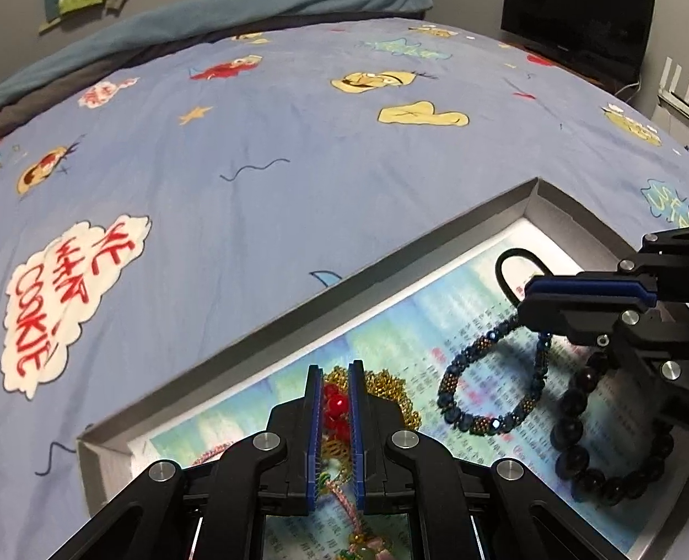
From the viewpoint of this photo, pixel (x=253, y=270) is 7.6 in away.
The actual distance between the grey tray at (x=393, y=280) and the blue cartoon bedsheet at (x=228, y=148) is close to 8.7 in.
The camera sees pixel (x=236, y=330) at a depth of 6.7 in.
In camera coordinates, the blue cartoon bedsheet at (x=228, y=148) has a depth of 11.4 in.
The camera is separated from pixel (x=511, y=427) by 5.1 in.
